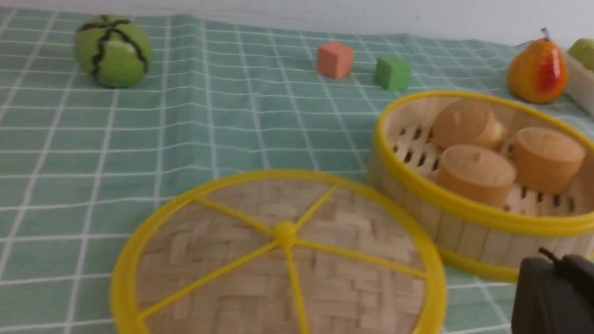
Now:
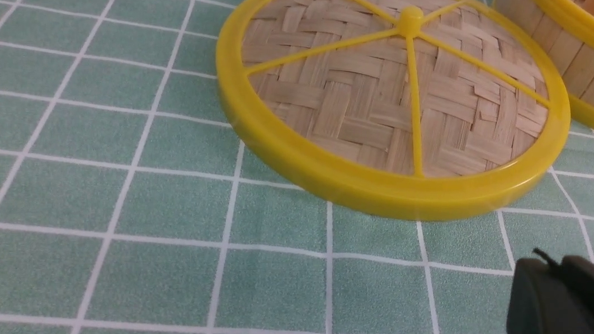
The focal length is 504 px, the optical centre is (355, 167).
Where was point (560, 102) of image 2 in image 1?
[434, 270]
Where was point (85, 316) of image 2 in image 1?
out of view
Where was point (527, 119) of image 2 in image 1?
[407, 298]
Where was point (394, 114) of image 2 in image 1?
[285, 331]
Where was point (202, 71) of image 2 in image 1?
[101, 316]
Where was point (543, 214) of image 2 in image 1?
out of view
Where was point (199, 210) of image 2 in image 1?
out of view
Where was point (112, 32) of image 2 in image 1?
[9, 296]
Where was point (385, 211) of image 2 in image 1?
out of view
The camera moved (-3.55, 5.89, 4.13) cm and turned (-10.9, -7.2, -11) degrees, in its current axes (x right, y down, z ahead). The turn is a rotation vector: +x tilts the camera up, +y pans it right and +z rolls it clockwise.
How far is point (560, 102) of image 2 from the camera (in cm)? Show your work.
In image 1: (434, 270)
Lens distortion: small
Without the rotation = (434, 270) rotated by (10.9, 7.2, 11) degrees = (485, 194)
Parallax in y = 194 − 102 = 92 px
Pixels from centre = 194 − 167 = 27 px
Depth = (focal length × move down − pixels from centre × move ahead) / parallax = (504 × 5.89 − 27 × 4.13) / 92 = (2968.56 − 111.51) / 92 = 2857.05 / 92 = 31.1 cm
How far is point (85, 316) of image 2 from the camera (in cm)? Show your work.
In image 1: out of view, so can't triangulate
Depth ≈ 18.5 cm
